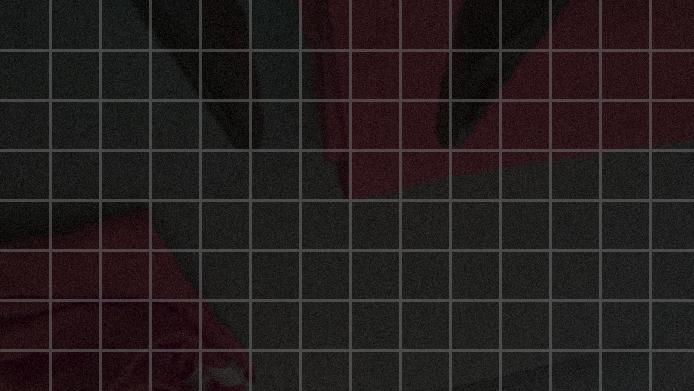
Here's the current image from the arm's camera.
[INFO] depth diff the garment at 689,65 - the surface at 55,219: -0.029 metres
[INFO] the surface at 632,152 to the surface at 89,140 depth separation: 0.030 metres
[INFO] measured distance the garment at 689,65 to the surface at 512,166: 0.069 metres
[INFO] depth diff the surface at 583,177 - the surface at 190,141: 0.032 metres
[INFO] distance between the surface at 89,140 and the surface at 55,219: 0.044 metres
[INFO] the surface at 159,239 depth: 0.191 metres
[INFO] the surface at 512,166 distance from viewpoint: 0.187 metres
